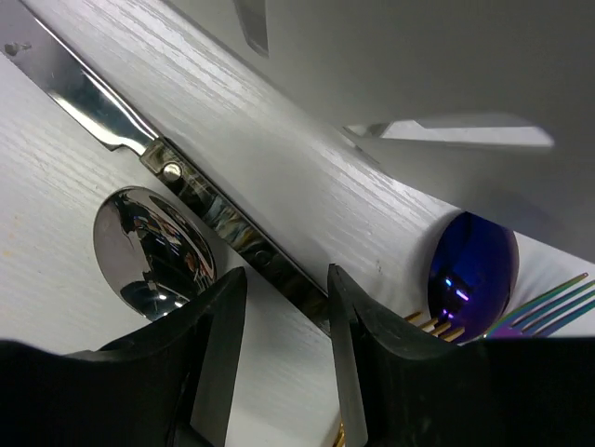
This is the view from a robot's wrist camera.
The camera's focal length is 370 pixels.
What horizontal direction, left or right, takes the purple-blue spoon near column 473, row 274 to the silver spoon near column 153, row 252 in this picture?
left
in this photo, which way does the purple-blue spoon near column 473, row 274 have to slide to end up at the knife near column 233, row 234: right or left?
left
